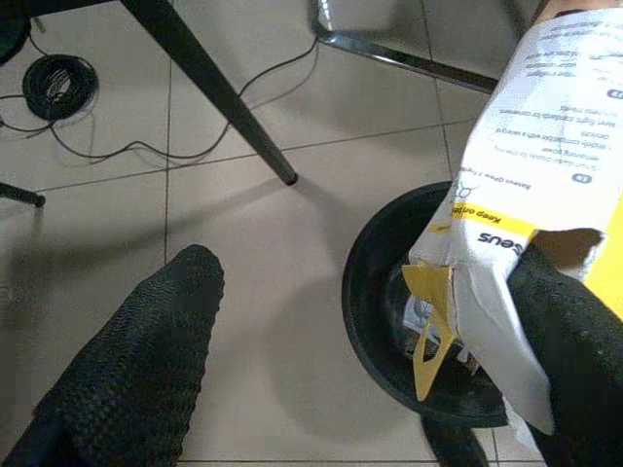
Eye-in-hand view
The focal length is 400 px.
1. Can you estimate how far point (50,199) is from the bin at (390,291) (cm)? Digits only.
76.8
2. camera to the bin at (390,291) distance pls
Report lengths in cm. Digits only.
60.8
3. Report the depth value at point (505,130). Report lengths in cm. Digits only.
10.8
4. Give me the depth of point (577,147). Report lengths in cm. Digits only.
9.7
